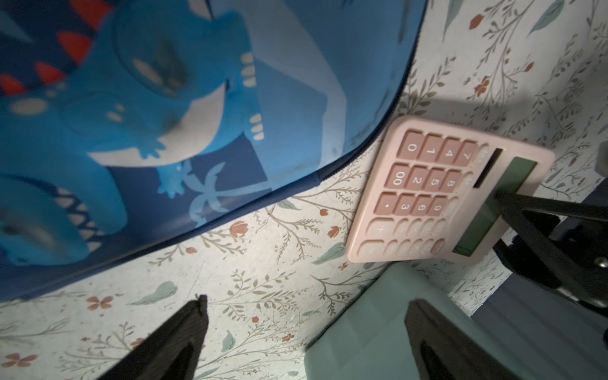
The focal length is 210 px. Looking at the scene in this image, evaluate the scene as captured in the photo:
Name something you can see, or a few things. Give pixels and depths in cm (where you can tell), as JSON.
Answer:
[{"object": "calculator", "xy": [444, 194], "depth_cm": 16.5}, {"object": "blue dinosaur pencil case", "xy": [164, 114]}]

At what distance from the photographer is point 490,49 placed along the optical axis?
0.145 metres

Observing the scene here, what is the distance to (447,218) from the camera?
17.8 cm

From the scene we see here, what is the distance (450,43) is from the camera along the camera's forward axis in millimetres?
131

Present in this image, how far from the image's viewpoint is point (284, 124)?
7.8cm

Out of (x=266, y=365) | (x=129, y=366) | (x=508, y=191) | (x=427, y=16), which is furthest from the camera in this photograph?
(x=266, y=365)

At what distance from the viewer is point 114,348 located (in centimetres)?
14.6

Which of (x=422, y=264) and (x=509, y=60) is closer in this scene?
(x=509, y=60)

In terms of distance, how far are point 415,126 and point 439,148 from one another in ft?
0.079

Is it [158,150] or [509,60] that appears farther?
[509,60]

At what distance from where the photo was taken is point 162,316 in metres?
0.149

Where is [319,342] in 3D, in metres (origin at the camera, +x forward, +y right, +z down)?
(0.251, 0.019, 0.168)

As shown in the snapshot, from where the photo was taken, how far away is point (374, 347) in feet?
0.666

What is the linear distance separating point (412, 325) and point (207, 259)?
12.0 centimetres

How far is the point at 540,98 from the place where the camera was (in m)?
0.197

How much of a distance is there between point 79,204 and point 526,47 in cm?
27.2

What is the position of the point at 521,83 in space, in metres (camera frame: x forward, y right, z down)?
(0.175, 0.180, -0.082)

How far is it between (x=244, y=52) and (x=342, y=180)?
0.104 m
